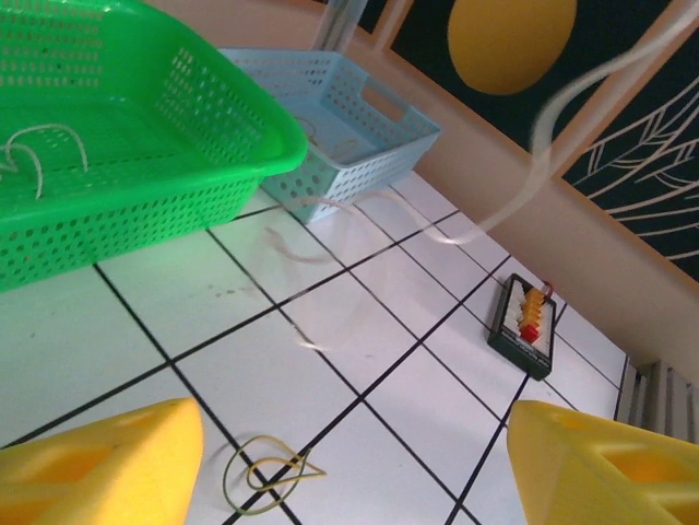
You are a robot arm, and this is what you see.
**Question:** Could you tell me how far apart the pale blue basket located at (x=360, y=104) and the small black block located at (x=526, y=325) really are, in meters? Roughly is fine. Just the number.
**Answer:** 0.40

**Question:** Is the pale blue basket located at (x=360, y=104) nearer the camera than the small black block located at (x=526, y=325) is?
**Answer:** no

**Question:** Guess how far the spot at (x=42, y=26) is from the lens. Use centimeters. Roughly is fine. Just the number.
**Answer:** 37

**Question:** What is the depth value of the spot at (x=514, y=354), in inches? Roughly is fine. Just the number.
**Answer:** 17

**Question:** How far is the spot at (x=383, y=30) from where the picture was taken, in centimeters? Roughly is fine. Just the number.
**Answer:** 72

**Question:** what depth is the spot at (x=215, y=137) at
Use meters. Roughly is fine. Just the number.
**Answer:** 0.42

